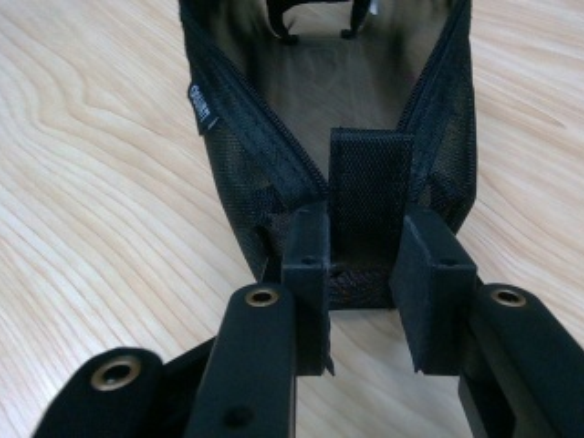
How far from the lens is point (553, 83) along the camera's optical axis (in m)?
0.224

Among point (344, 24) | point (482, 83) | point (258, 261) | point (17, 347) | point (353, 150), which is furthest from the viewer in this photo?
point (344, 24)

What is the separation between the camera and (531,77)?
0.228 m

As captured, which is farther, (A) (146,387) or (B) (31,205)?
(B) (31,205)

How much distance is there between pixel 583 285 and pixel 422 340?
0.116 m

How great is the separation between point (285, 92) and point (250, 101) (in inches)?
5.65

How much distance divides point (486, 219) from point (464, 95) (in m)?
0.082

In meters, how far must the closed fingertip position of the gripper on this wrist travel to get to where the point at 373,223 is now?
0.020

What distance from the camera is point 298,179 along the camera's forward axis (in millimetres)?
98

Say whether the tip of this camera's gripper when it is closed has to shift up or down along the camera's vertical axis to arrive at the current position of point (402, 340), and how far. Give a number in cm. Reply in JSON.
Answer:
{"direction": "down", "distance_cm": 3.9}

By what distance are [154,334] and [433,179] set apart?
0.117 meters

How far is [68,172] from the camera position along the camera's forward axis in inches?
8.21

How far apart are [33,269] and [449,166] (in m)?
0.172

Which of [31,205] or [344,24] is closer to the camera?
[31,205]

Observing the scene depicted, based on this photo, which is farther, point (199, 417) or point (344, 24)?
point (344, 24)

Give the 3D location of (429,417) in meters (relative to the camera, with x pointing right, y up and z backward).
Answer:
(0.046, -0.066, -0.129)

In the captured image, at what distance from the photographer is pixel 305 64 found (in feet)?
0.824

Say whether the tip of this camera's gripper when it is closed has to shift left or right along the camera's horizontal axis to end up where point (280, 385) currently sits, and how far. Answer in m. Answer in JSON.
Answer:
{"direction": "left", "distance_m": 0.019}

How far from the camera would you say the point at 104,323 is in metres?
0.159

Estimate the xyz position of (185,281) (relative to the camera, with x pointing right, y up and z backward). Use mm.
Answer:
(-43, -26, -166)

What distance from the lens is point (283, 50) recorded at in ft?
0.856

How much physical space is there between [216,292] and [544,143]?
0.179 metres

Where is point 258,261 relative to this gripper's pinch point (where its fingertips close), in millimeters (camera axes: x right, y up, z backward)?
(-27, -6, -4)

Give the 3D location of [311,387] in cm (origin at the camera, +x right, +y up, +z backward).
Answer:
(0.7, -5.9, -13.8)

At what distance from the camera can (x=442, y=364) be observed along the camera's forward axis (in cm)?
7.8

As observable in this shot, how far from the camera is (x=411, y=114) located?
0.325 ft

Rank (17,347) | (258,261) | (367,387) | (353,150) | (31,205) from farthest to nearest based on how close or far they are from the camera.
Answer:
1. (31,205)
2. (17,347)
3. (367,387)
4. (258,261)
5. (353,150)
